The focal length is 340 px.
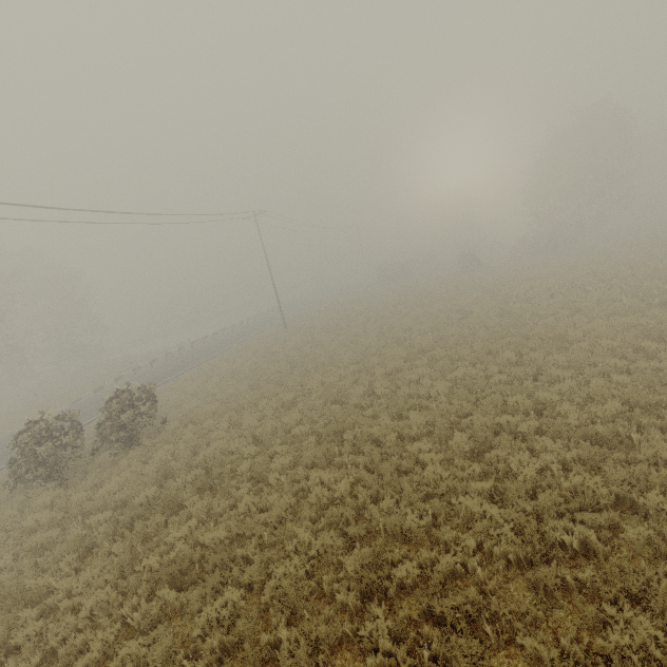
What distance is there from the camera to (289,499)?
829 cm

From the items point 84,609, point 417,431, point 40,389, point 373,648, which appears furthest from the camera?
point 40,389

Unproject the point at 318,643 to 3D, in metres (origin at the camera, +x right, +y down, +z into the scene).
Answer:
(-0.23, 4.63, 5.02)

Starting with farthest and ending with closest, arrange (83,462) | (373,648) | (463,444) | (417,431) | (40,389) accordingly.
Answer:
(40,389) → (83,462) → (417,431) → (463,444) → (373,648)

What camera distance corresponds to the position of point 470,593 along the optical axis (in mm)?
5159

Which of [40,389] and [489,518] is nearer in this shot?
[489,518]

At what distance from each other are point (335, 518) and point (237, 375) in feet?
47.6

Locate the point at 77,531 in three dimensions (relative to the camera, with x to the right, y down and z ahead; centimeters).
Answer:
(-697, 540, 918)

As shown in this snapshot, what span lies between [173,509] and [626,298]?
20950 mm

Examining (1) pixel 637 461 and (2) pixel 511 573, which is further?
(1) pixel 637 461

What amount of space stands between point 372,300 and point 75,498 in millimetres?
33524

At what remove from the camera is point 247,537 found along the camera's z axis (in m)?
8.00

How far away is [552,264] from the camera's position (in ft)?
104

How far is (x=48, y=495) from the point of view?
38.6 ft

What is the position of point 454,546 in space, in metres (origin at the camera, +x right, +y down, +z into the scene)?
(2.23, 3.94, 6.23)

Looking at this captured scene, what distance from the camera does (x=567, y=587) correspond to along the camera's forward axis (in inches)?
202

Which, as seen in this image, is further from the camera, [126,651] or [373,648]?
[126,651]

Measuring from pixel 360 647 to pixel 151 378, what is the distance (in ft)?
89.7

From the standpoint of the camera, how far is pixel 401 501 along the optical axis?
24.7ft

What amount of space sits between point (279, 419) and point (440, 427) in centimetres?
632
